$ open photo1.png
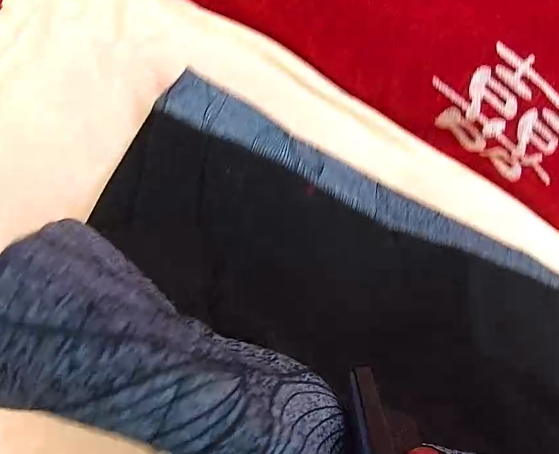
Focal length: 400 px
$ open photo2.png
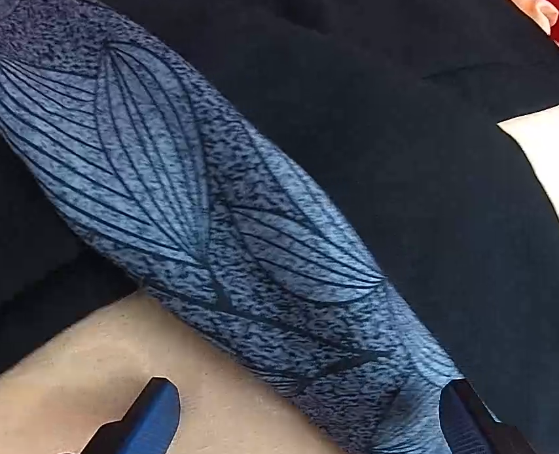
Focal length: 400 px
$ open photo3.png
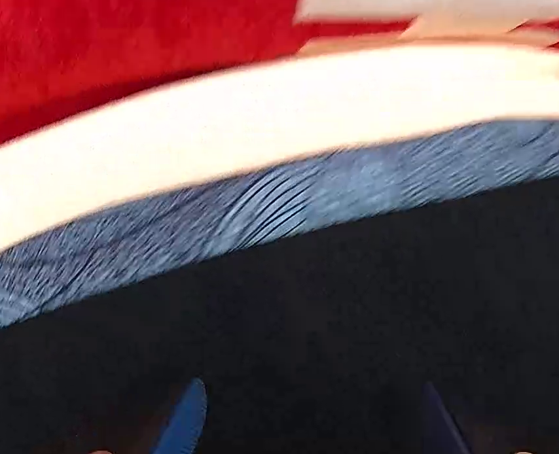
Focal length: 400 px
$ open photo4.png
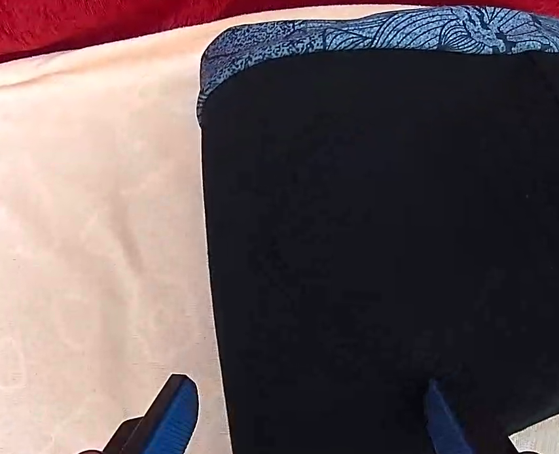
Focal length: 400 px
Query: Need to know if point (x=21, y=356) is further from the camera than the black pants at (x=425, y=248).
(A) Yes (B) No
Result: A
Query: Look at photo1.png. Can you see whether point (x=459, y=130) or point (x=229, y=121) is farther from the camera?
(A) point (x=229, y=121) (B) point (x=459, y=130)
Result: B
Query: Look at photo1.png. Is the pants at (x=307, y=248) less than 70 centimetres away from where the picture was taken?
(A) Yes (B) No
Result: A
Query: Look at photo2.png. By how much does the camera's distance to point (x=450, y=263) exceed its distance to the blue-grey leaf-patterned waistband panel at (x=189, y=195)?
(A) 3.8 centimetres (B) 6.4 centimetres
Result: A
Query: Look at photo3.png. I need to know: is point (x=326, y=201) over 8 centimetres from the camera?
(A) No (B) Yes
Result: B
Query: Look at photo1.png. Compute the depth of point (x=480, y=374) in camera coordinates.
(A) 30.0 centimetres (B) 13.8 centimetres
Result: A
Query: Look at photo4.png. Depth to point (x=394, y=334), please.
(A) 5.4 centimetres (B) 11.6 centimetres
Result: B
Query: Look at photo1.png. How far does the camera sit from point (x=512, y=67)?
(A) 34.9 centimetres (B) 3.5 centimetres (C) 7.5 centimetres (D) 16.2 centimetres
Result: A
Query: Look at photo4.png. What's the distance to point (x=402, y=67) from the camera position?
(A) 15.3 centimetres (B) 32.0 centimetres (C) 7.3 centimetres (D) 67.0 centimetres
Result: A
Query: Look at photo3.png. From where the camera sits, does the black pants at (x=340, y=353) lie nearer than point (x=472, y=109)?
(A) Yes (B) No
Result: A
